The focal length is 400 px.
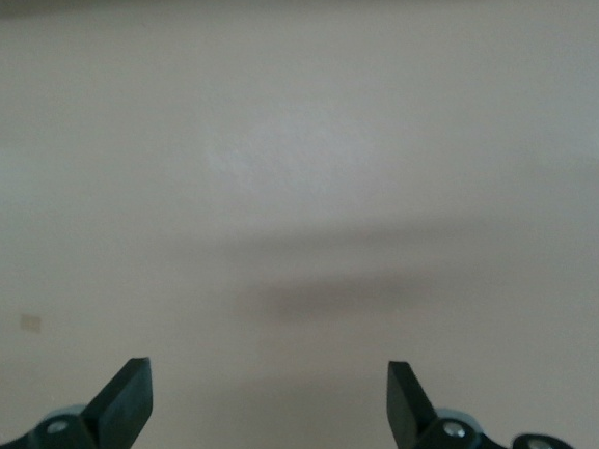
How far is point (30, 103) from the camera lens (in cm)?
55.0

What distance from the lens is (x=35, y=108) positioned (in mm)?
551

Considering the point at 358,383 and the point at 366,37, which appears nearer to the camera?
the point at 366,37

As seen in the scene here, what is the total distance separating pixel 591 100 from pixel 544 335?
0.329 metres

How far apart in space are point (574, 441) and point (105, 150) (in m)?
0.785

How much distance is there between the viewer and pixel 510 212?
0.550m

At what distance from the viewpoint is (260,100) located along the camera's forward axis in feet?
1.783

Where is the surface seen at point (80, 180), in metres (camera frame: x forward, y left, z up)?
(0.558, 0.306, 0.061)

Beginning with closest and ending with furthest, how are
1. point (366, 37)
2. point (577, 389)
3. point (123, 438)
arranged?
point (123, 438) → point (366, 37) → point (577, 389)

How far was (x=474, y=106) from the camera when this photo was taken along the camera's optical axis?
0.539 metres

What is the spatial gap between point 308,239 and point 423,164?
18.6 centimetres

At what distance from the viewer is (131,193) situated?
1.831ft

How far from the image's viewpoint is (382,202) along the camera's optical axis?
0.552 meters

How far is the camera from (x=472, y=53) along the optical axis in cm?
53.3

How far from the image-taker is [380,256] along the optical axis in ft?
1.834

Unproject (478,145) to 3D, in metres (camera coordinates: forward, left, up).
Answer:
(0.543, -0.242, 0.107)

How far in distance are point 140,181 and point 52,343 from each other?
10.72 inches

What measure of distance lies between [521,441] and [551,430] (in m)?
0.618

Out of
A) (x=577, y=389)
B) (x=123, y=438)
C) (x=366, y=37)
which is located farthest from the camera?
(x=577, y=389)

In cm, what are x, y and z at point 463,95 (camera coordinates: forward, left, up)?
(53.8, -22.1, 17.3)

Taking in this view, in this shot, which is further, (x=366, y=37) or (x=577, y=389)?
(x=577, y=389)

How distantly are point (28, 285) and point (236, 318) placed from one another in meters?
0.304
